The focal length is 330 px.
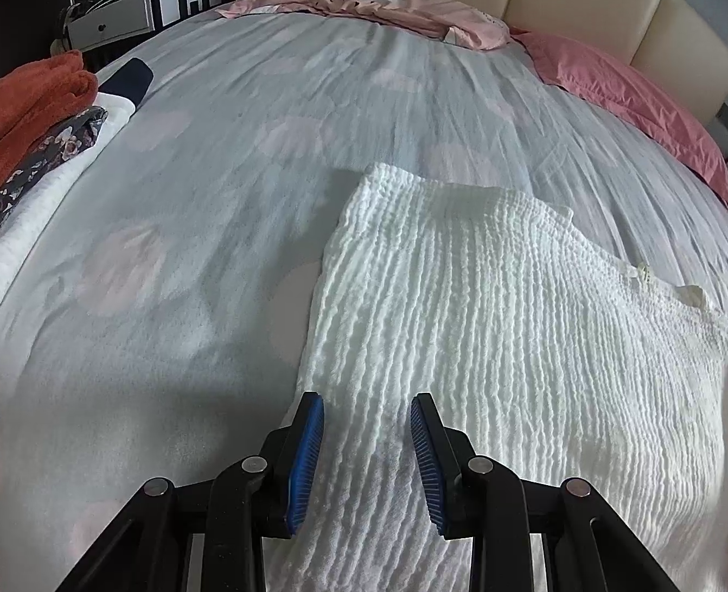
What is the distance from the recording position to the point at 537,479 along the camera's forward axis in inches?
4.54

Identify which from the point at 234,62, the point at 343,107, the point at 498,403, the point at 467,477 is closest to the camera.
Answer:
the point at 467,477

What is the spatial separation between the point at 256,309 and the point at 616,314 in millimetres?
230

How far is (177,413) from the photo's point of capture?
13.8 cm

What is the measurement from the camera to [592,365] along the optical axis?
0.509 ft

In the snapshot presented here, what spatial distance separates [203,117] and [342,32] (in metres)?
0.377

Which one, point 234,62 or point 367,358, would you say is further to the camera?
point 234,62

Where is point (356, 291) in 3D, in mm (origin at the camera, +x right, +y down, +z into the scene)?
(-4, -2, 170)

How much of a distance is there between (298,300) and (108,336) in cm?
11.9

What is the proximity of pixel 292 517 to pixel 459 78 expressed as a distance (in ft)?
1.700

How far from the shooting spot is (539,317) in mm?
170

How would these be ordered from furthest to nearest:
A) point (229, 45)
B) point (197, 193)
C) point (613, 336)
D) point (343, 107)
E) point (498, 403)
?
1. point (229, 45)
2. point (343, 107)
3. point (197, 193)
4. point (613, 336)
5. point (498, 403)

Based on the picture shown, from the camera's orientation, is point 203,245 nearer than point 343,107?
Yes

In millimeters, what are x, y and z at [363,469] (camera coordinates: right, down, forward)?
(0, 67, 117)

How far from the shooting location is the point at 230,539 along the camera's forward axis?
50 millimetres

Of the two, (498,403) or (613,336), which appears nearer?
(498,403)

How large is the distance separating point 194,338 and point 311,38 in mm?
534

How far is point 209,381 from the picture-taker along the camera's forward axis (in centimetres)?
15.0

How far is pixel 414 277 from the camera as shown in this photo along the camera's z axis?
0.177 metres

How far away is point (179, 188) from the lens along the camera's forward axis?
218 millimetres

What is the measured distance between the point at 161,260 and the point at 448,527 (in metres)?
0.207

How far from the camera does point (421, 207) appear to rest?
22.4 cm

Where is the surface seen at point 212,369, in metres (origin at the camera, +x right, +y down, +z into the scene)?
(-0.077, 0.037, 0.153)
